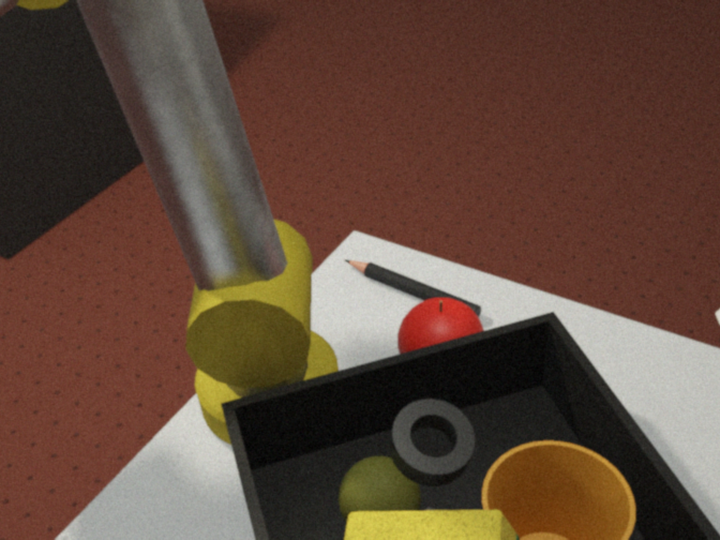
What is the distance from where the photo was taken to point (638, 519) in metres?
0.588

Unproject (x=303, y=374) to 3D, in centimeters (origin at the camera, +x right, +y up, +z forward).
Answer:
(-4.4, -8.2, 67.5)

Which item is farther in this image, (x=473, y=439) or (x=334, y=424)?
(x=334, y=424)

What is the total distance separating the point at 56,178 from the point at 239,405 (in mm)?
1498

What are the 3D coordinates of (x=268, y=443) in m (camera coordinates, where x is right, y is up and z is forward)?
(-0.068, -0.129, 0.639)

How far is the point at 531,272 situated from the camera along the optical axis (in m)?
1.746

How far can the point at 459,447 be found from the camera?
0.573m

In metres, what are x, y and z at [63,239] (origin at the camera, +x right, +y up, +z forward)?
(-0.674, 0.069, 1.942)

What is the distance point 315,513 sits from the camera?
619 millimetres

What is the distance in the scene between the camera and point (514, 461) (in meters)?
0.552

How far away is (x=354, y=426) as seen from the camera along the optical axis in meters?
0.658

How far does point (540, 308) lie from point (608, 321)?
0.193 feet

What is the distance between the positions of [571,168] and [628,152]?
15.3 cm

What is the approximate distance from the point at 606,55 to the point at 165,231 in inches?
53.11

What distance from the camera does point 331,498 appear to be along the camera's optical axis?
0.628m

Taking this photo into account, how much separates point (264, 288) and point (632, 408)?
309 millimetres

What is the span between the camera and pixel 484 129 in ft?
7.159

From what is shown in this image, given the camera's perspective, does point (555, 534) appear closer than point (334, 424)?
Yes

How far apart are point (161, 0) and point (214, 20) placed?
2.477 m

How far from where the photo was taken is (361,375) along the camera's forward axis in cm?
62.5
